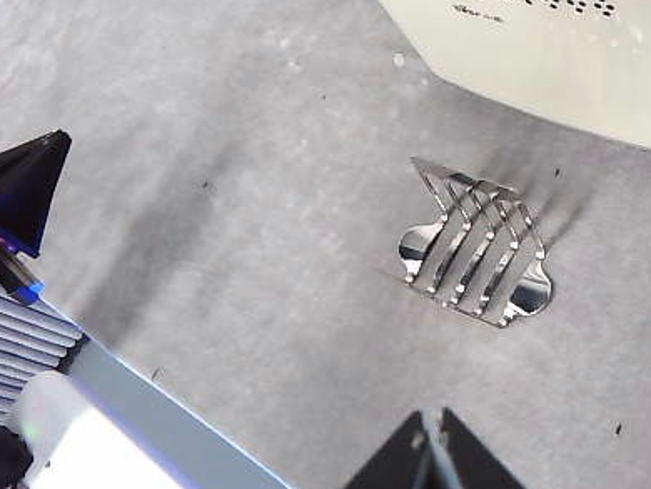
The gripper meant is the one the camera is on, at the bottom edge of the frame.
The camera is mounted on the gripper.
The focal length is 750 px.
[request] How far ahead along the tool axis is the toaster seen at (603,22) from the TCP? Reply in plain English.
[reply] 24.3 cm.
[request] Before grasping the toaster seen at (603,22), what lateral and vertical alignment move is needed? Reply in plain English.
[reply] You'd go 7.4 cm right and 6.0 cm up.
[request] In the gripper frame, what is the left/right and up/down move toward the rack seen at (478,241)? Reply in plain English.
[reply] Move 2.9 cm right and 7.5 cm down.
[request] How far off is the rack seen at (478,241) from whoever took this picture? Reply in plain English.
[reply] Looks like 47.7 cm.
